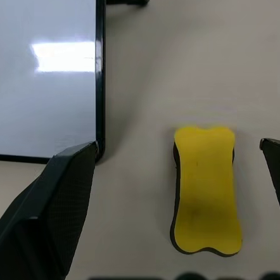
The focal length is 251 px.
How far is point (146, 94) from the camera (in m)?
0.165
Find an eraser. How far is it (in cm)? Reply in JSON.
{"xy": [204, 189], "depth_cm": 13.4}
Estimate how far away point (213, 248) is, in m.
0.126
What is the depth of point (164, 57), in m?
0.169
